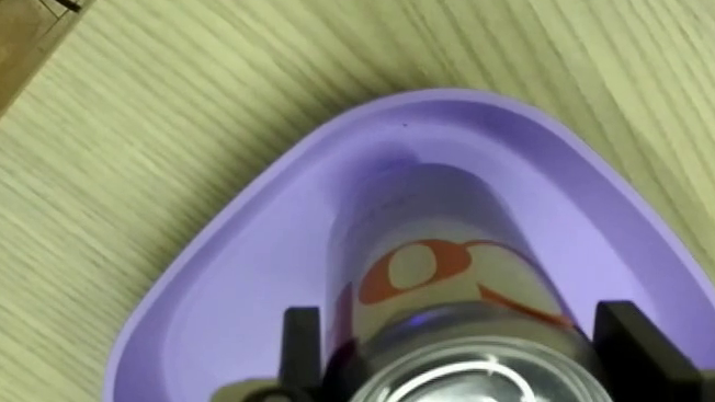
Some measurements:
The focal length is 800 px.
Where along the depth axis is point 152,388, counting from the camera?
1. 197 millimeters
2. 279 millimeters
2
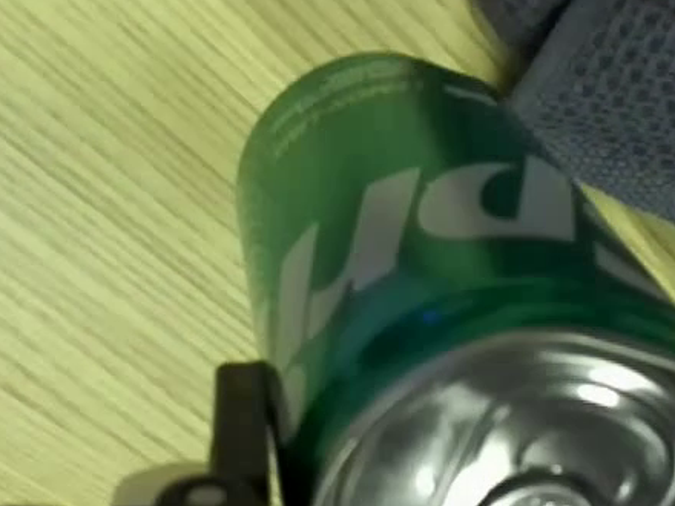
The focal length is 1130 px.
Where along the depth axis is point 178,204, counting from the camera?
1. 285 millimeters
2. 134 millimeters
1
